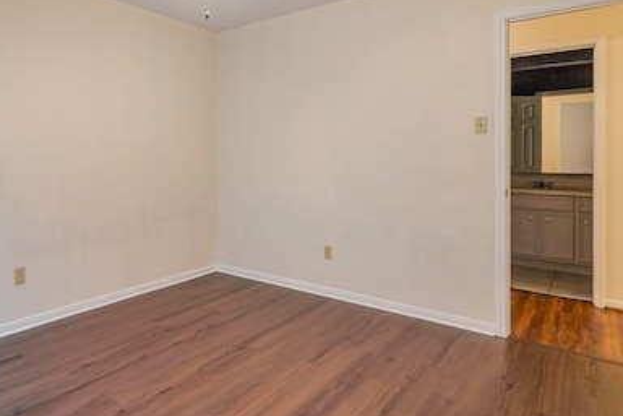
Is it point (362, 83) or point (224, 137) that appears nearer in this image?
point (362, 83)

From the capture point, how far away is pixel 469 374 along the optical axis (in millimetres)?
2577

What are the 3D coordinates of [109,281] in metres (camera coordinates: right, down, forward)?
(-1.62, 0.58, 3.30)

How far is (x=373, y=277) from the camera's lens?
352 centimetres

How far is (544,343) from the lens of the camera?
3.03 m

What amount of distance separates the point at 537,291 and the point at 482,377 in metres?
1.90

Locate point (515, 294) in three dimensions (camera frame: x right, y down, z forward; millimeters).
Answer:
(1650, 688, 4035)

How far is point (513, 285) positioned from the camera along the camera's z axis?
4.34 meters

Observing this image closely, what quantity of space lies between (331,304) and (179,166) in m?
1.79

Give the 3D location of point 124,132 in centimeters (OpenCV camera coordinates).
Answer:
(-154, -62, 328)

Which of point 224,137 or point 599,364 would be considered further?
point 224,137

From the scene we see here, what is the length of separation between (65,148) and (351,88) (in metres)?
2.23

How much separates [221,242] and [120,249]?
114 cm

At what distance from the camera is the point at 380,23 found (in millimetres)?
3241

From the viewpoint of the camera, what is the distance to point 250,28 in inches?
152

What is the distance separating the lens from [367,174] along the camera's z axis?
3.45 metres

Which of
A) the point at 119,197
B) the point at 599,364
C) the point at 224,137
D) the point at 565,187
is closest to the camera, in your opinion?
the point at 599,364

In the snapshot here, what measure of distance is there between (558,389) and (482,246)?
2.89ft

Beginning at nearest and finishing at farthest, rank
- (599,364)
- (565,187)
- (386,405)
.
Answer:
(386,405) → (599,364) → (565,187)

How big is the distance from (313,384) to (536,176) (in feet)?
12.8

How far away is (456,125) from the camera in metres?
3.06

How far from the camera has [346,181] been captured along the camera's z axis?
3.56 meters

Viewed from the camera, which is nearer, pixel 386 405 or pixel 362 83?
pixel 386 405
